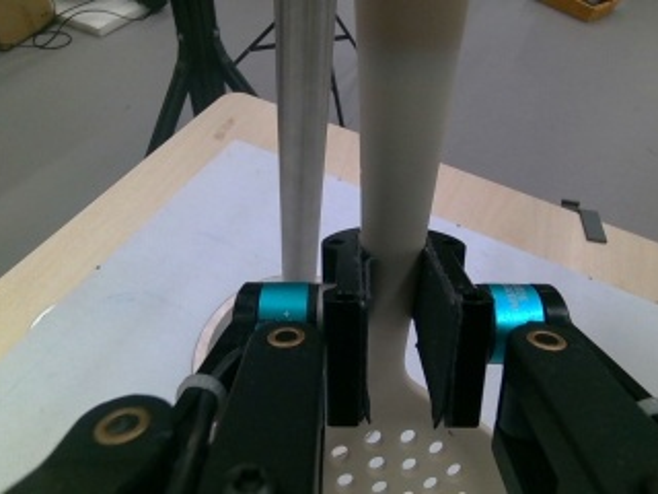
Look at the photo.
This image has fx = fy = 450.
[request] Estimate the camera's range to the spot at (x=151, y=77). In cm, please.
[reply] 169
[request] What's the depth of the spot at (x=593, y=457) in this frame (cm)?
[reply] 5
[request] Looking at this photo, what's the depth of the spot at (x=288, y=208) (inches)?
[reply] 8
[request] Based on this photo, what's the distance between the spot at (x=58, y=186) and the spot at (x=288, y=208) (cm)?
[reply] 137
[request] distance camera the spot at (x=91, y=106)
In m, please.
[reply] 1.56
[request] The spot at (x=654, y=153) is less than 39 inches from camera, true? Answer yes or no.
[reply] No.
